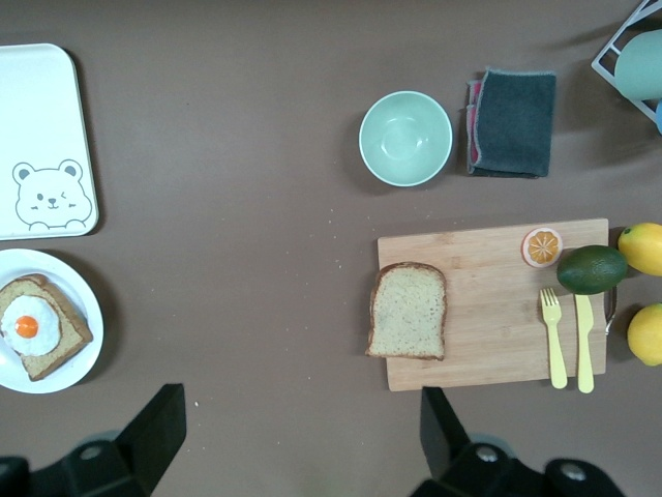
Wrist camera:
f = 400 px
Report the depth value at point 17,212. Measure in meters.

0.596 m

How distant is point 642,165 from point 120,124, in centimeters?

75.1 cm

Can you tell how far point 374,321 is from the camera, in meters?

0.578 m

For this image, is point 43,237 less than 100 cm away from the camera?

Yes

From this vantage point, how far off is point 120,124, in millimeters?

573 mm

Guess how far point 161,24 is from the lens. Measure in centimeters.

54.9 cm

